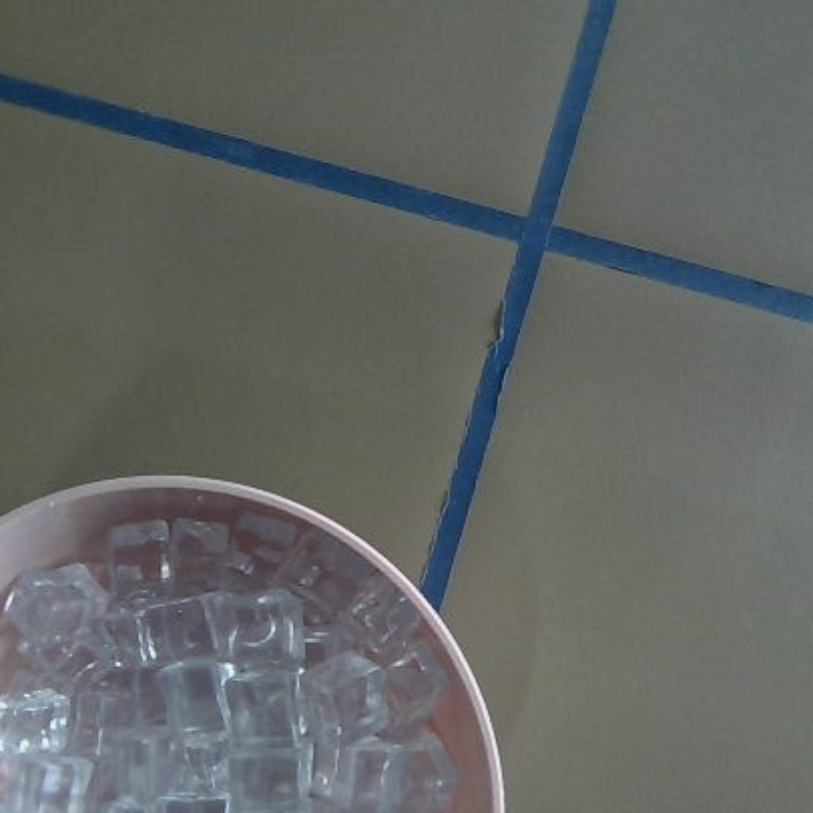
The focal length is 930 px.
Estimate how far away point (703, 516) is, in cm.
36.4
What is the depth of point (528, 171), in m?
0.362
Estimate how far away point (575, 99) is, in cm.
36.0
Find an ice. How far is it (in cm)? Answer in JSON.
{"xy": [31, 723], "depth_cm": 31.4}
